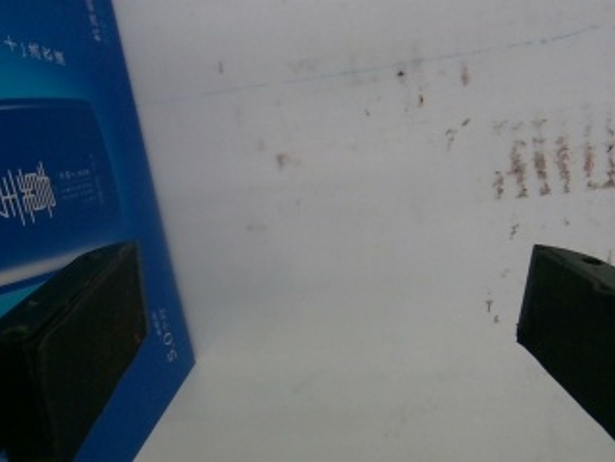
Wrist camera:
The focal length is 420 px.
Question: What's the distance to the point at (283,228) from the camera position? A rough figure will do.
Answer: 24 centimeters.

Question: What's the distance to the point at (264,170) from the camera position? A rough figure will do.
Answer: 23 centimeters.

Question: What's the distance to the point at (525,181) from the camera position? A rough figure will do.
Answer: 23 centimeters.

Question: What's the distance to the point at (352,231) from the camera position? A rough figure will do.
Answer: 24 centimeters.

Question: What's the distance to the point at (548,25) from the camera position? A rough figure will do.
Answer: 21 centimeters.

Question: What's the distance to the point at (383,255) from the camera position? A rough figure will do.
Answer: 24 centimeters.

